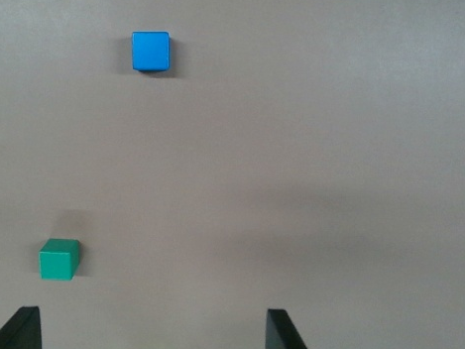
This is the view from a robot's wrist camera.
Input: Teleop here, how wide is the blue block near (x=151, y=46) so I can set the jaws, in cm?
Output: 4.8 centimeters.
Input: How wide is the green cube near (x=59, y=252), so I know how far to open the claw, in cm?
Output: 6.1 centimeters.
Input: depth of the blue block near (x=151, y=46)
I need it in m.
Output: 0.518 meters.
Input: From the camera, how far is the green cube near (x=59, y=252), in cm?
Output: 59.7 centimeters.
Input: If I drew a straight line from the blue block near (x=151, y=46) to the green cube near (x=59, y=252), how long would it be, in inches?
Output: 13.4 inches.
